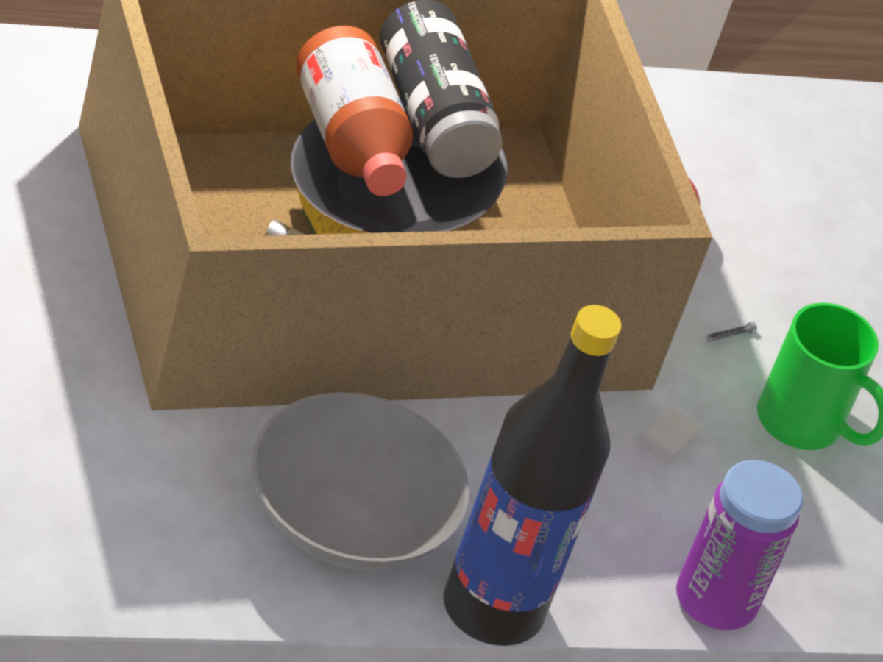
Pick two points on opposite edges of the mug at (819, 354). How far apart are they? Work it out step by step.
Actual span ≈ 11.5 cm
Endpoints: (819, 302), (819, 449)
Span in the image = 449 - 302 = 147 px
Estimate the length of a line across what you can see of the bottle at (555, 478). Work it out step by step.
Actual span ≈ 7.5 cm
Endpoints: (491, 456), (594, 492)
Span in the image = √((594 - 491)² + (492 - 456)²) = 109 px
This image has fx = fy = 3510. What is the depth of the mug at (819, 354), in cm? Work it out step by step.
Depth = focal length × actual span / span in the image = 3510 × 11.5 / 147 = 274.6 cm
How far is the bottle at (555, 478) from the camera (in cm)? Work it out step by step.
Depth = focal length × actual span / span in the image = 3510 × 7.5 / 109 = 241.5 cm
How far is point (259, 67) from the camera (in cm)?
276.4
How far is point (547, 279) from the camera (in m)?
2.593
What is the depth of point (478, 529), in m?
2.453
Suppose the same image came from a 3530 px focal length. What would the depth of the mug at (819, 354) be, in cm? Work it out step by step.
Depth = focal length × actual span / span in the image = 3530 × 11.5 / 147 = 276.2 cm
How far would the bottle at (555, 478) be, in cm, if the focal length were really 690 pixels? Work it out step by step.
Depth = focal length × actual span / span in the image = 690 × 7.5 / 109 = 47.5 cm
